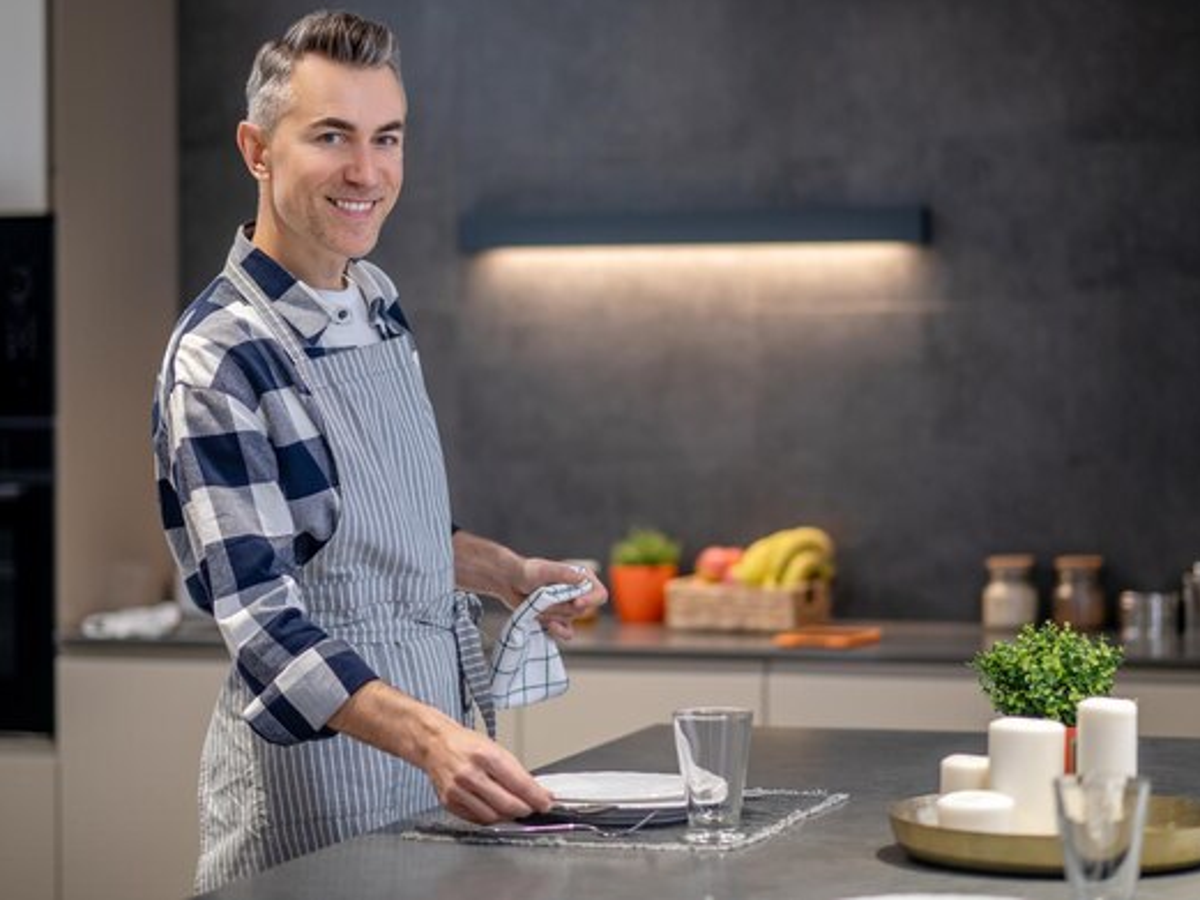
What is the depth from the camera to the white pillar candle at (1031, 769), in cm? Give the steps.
Opposite edges: (1027, 717), (1027, 833)
True size across the line of sight: about 9.6 cm
Size in pixels = 833 - 717 = 116 px
Focal length: about 2340 px
Depth = focal length * true size / size in pixels = 2340 * 9.6 / 116 = 193.7 cm
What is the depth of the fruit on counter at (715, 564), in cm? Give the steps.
Opposite edges: (695, 560), (740, 560)
True size across the line of sight: about 8.7 cm
Size in pixels = 740 - 695 = 45 px
Depth = focal length * true size / size in pixels = 2340 * 8.7 / 45 = 452.4 cm
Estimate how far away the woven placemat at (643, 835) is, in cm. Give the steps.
Opposite edges: (403, 838), (849, 795)
True size across the line of sight: about 39.2 cm
Size in pixels = sqrt((849 - 403)^2 + (838 - 795)^2) = 448 px
Depth = focal length * true size / size in pixels = 2340 * 39.2 / 448 = 204.8 cm
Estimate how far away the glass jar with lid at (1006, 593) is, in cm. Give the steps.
Opposite edges: (1008, 553), (1008, 632)
True size across the line of sight: about 15.2 cm
Size in pixels = 632 - 553 = 79 px
Depth = focal length * true size / size in pixels = 2340 * 15.2 / 79 = 450.2 cm
